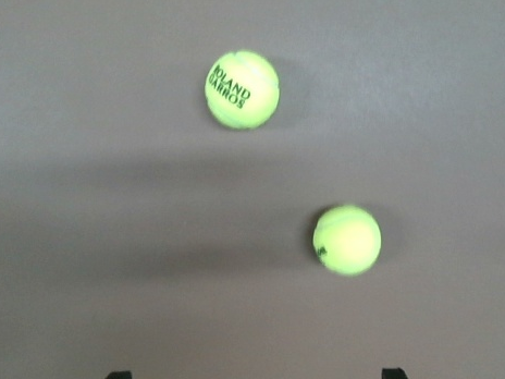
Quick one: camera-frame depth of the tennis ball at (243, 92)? Around 0.361m.
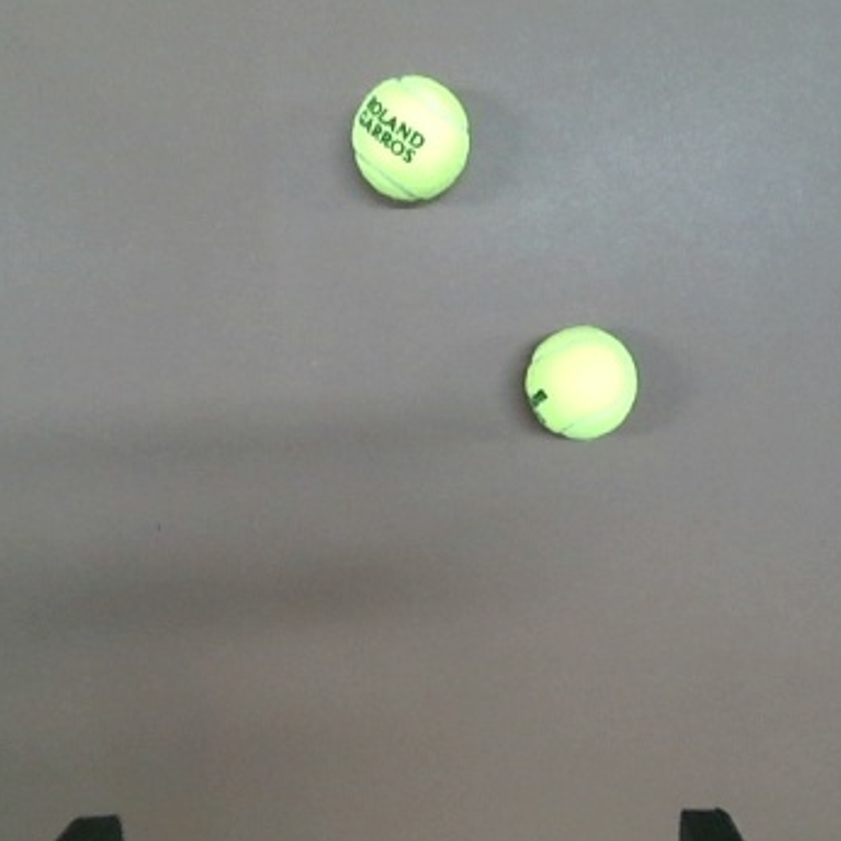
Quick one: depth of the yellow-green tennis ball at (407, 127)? Around 0.520m.
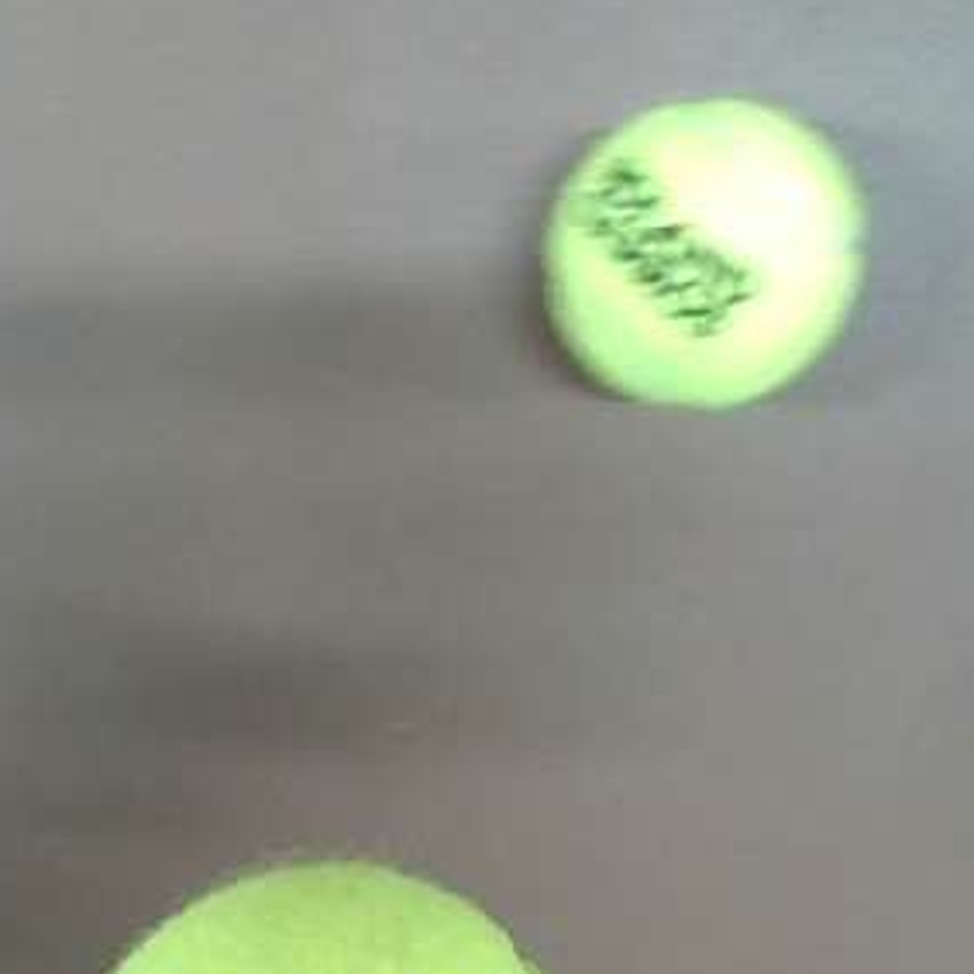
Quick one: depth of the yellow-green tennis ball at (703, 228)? Around 0.278m.
